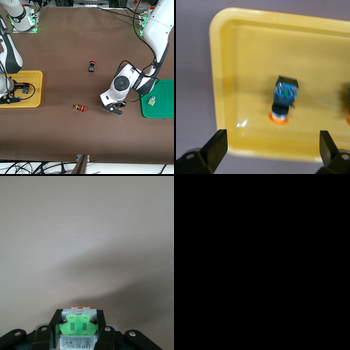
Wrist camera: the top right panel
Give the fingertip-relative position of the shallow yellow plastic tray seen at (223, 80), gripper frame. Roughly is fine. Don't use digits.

Eighty-seven millimetres left, forty-three millimetres up, ninety-four millimetres forward

